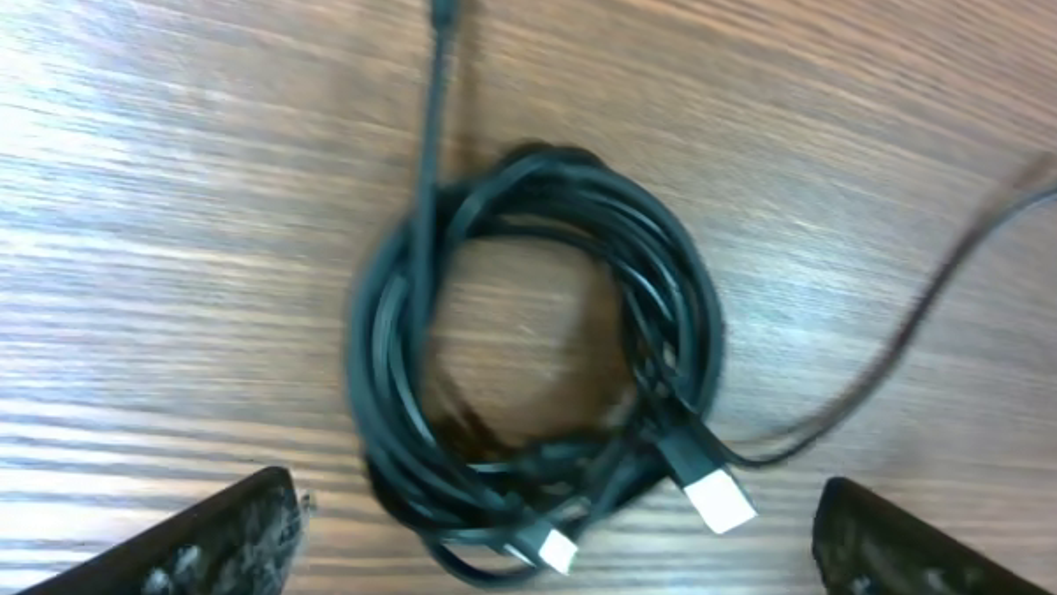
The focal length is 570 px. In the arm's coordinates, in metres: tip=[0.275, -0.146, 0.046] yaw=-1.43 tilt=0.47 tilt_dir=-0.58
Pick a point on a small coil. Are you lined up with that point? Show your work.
Small coil: at (391, 317)
Where the gripper would land: (487, 403)
Error right in the picture ~ -0.025 m
Error up in the picture ~ 0.025 m
Picture right, in the arm's axes = (cos(yaw), sin(yaw)) = (cos(-1.43), sin(-1.43)) = (0.140, -0.990)
Picture up, in the arm's axes = (-sin(yaw), cos(yaw)) = (0.990, 0.140)
Move = error right * picture right + error up * picture up = -0.025 * (0.140, -0.990) + 0.025 * (0.990, 0.140) = (0.021, 0.028) m
Target = tip + move = (0.275, -0.146) + (0.021, 0.028) = (0.296, -0.118) m
Length of the move = sqrt(0.021**2 + 0.028**2) = 0.035 m
Lined up (within 0.02 m)? 0.035 >= 0.02, so no
